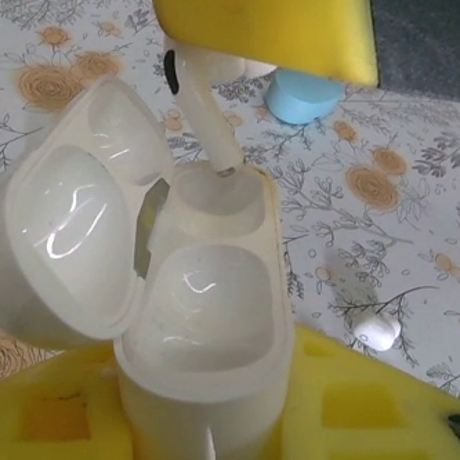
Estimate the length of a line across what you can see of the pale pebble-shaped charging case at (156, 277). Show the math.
Real size: about 4.2 cm
Edge pixels: (37, 147), (279, 411)
Apparent size = sqrt((279 - 37)^2 + (411 - 147)^2) = 358 px
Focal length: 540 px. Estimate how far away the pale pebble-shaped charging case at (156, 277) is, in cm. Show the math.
Depth = focal length * real size / apparent size = 540 * 4.2 / 358 = 6.3 cm
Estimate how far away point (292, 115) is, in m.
0.379
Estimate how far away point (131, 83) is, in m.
0.361
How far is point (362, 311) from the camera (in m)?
0.283
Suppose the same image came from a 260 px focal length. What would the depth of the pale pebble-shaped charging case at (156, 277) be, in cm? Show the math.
Depth = focal length * real size / apparent size = 260 * 4.2 / 358 = 3.1 cm
